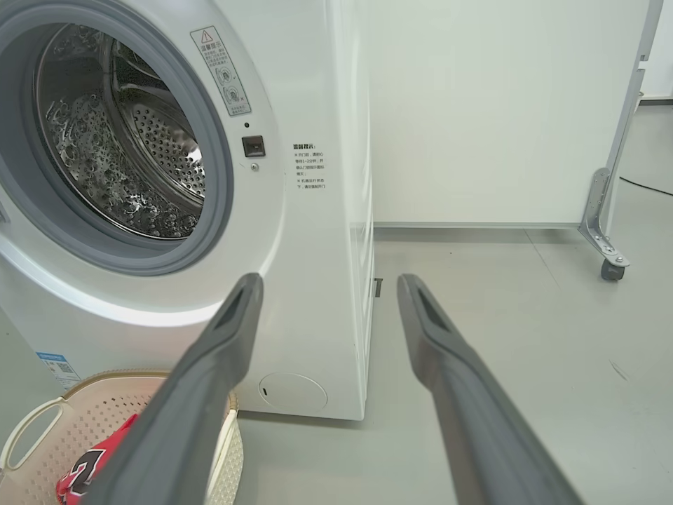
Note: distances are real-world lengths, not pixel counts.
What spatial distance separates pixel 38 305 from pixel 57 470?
229 millimetres

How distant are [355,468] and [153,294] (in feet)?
1.219

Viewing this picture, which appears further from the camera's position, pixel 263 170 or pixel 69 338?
pixel 69 338

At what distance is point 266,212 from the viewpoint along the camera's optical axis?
0.364 meters

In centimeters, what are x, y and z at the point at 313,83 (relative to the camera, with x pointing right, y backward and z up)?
(-2.0, -28.9, 13.6)

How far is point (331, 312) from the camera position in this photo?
404 mm

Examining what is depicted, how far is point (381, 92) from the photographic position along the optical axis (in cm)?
83.3

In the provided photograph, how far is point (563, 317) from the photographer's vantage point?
724 mm

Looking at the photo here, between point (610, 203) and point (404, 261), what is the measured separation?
518 millimetres

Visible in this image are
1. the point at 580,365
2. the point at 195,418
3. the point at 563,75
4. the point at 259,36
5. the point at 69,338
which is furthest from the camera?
the point at 563,75

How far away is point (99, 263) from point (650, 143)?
7.965 ft

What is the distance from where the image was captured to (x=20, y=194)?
1.313 feet

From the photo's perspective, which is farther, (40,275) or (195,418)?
(40,275)

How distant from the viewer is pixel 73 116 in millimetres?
535

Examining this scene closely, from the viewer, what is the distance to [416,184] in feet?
3.034

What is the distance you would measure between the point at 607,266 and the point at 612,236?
24.6 cm

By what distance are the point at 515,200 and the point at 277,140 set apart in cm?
78.4

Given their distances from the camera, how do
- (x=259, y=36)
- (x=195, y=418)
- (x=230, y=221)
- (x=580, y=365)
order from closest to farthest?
(x=195, y=418) → (x=259, y=36) → (x=230, y=221) → (x=580, y=365)

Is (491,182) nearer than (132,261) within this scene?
No

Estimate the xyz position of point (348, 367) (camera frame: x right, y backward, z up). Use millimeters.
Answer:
(14, -449, -152)

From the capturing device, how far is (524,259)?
2.988 ft

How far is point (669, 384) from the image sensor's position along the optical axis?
1.839 feet

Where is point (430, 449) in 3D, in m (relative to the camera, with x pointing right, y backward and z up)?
(0.135, -0.487, -0.286)
